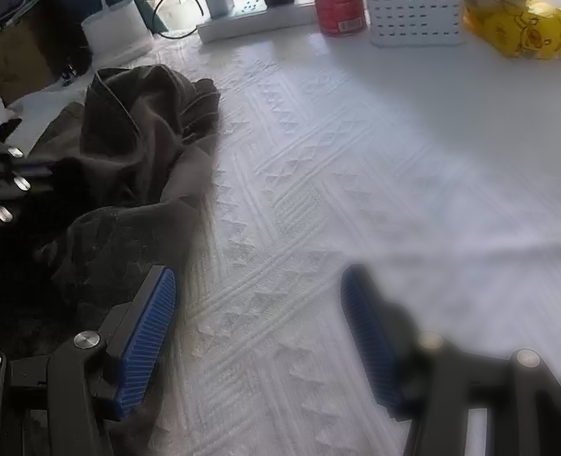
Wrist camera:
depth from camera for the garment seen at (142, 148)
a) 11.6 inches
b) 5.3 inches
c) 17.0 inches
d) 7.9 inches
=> d
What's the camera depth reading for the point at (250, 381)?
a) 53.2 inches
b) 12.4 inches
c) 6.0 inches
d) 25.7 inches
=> c
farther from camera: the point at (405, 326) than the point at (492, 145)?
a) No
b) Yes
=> a
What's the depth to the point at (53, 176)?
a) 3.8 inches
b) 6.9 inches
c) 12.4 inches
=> b
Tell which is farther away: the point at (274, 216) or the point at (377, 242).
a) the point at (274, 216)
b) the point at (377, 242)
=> a
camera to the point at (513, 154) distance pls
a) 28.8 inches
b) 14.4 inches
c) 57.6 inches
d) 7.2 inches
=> d
